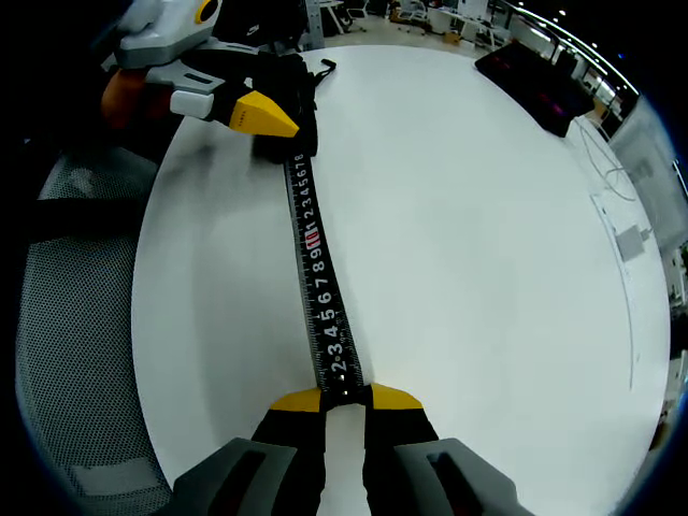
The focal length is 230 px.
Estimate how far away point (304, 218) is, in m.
0.143
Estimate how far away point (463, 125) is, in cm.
18.8
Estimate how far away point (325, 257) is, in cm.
13.2
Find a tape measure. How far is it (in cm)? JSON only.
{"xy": [333, 349], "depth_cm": 11.5}
